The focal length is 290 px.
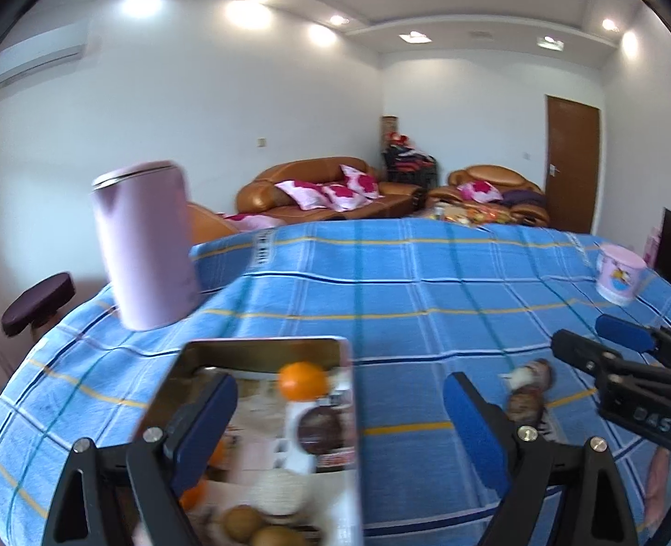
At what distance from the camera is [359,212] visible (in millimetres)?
2443

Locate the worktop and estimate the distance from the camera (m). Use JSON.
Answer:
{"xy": [415, 283], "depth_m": 0.387}

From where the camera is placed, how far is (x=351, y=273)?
0.410 meters

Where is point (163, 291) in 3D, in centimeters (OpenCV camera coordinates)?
(-22.4, 2.0, 32.0)

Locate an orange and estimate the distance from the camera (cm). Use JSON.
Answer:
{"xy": [301, 380], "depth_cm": 20.5}

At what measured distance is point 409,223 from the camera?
46.3 cm

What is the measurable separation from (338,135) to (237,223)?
8.401ft

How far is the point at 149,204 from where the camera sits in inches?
11.08

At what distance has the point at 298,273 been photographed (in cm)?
39.2

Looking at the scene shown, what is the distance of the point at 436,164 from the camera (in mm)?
3919

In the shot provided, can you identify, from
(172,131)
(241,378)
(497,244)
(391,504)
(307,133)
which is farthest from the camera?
(307,133)

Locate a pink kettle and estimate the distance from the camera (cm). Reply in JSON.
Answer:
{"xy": [145, 245], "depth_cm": 29.0}

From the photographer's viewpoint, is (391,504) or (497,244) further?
(497,244)

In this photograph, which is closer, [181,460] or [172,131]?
[181,460]

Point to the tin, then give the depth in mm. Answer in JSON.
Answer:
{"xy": [259, 347], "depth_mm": 230}

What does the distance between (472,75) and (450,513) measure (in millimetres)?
4734

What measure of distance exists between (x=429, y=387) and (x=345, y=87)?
4010mm

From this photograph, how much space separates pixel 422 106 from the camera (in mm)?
3708

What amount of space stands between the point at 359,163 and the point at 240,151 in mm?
1630

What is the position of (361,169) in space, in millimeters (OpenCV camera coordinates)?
(333, -1337, 3461)

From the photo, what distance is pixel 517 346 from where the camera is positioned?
0.255m
